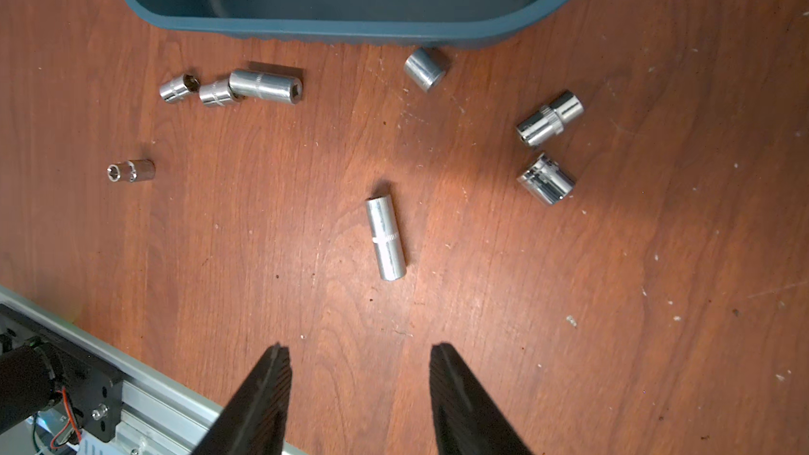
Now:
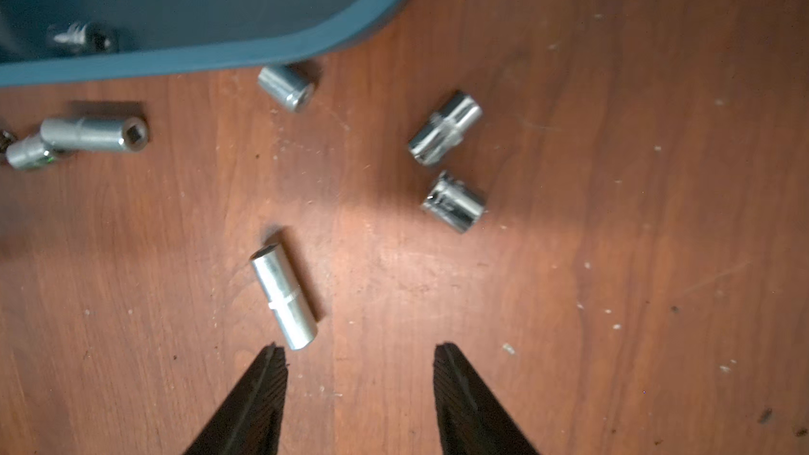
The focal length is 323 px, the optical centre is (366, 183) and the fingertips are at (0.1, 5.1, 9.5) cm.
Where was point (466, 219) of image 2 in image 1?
[556, 194]
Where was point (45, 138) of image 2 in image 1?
[231, 84]
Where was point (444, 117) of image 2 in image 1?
[552, 109]
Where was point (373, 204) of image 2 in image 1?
[473, 175]
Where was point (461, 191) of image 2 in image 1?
[556, 170]
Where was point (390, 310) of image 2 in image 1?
[470, 268]
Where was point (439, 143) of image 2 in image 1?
[544, 129]
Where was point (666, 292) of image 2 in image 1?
[729, 294]
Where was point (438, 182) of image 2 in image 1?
[536, 161]
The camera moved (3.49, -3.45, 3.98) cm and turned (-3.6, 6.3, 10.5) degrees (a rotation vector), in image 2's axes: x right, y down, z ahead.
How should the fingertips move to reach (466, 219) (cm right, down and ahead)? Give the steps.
Same point in image 1: (556, 194)
Lens distortion: small
Without the rotation = (556, 194) rotated by (3.6, -6.3, -10.5) degrees = (509, 144)
Shift in y = 144 - 219 = -75 px
Pixels from centre = 144 - 183 = -39 px
Depth = (focal length * move down - pixels from centre * move ahead) / shift = (323 * (-3.45) - (-39) * 3.98) / (-75) = (-1114.35 - (-155.22)) / (-75) = -959.13 / (-75) = 12.8 cm
Right of the camera = (x - centre x) * depth / focal length = (466 - 366) * 12.8 / 323 = 4.0 cm
Down from the camera = (y - centre y) * depth / focal length = (219 - 183) * 12.8 / 323 = 1.4 cm
From the fingertips = (right, down, depth) - fingertips = (4.0, 1.4, 12.8) - (0.1, 5.1, 9.5) = (3.9, -3.7, 3.3) cm
Is that point where the fingertips would close? no
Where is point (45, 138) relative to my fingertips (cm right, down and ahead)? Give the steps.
Same point in image 1: (231, 84)
Lens distortion: small
Without the rotation = (231, 84) rotated by (3.6, -6.3, -10.5) degrees = (165, 87)
Shift in x = 165 - 45 = 120 px
Pixels from centre = 165 - 366 = -201 px
Depth = (focal length * move right - pixels from centre * move ahead) / shift = (323 * 3.49 - (-201) * 3.98) / 120 = (1127.27 - (-799.98)) / 120 = 1927.25 / 120 = 16.1 cm
Right of the camera = (x - centre x) * depth / focal length = (45 - 366) * 16.1 / 323 = -16.0 cm
Down from the camera = (y - centre y) * depth / focal length = (138 - 183) * 16.1 / 323 = -2.2 cm
From the fingertips = (right, down, depth) - fingertips = (-16.0, -2.2, 16.1) - (0.1, 5.1, 9.5) = (-16.1, -7.3, 6.6) cm
Is that point where the fingertips would close? no
